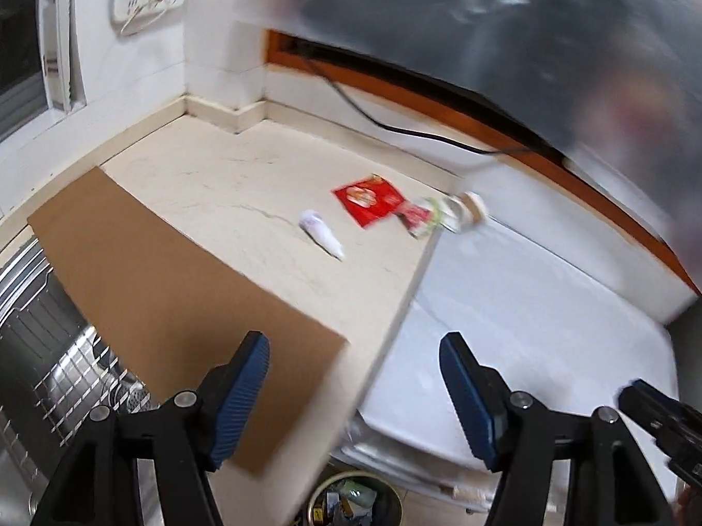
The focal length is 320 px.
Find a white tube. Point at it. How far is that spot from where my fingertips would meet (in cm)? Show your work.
Where the fingertips would meet: at (355, 339), depth ~ 13.1 cm
White tube: at (320, 233), depth ~ 39.9 cm
Forward = object depth - fingertip depth = 39.9 - 13.1 = 26.8 cm
Right of the fingertips ~ -4.3 cm
Down from the fingertips ~ -6.1 cm
Straight-line distance = sqrt(forward**2 + right**2 + down**2) = sqrt(26.8**2 + (-4.3)**2 + (-6.1)**2) = 27.8 cm
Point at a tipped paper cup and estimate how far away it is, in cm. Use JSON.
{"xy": [464, 212], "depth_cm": 46.9}
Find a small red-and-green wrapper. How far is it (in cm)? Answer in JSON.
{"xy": [423, 215], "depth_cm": 44.6}
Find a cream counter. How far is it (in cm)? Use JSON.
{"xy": [240, 173], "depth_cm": 46.6}
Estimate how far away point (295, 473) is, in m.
0.231
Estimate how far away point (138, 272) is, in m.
0.312
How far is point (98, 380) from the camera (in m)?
0.232
